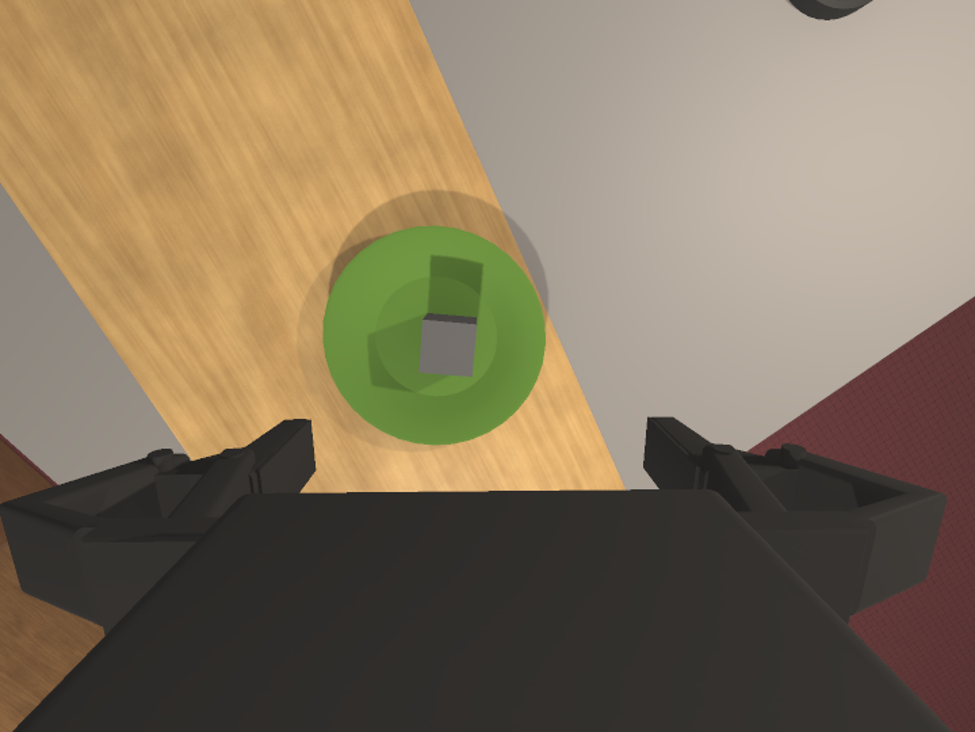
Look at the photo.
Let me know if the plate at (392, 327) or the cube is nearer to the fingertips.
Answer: That would be the cube.
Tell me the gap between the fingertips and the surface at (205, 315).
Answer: 371 millimetres away.
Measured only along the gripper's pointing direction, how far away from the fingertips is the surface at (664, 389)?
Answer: The surface at (664, 389) is 292 millimetres ahead.
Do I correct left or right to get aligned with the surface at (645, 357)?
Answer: The answer is right.
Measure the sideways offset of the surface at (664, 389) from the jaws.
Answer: It comes to 172 millimetres right.
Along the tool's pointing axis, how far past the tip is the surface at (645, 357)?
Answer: Close to 292 millimetres.
